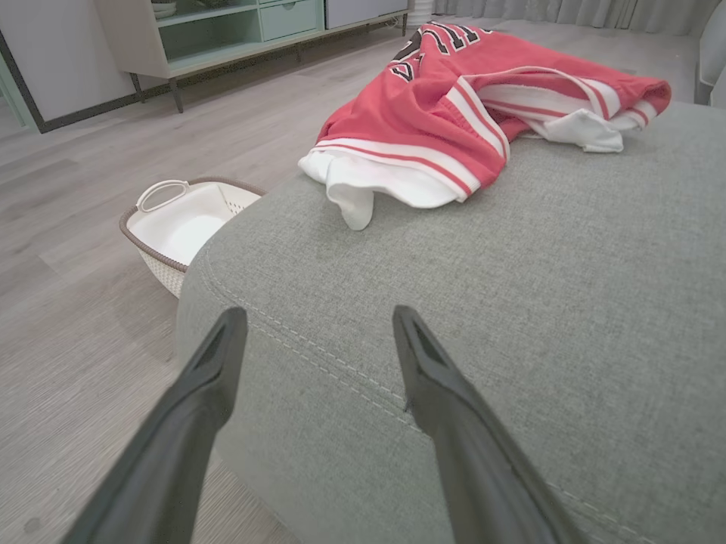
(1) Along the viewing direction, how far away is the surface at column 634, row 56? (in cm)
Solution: It's about 219.8 cm away.
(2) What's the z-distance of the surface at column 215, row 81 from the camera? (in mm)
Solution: Somewhere near 1924 mm.
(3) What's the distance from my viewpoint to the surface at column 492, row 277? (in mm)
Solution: The surface at column 492, row 277 sits about 197 mm away.
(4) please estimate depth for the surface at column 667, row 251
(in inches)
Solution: About 7.9 in from the camera.
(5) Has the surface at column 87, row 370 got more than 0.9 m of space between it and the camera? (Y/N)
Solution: N
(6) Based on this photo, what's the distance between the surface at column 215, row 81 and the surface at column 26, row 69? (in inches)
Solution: Estimated: 34.1 in.
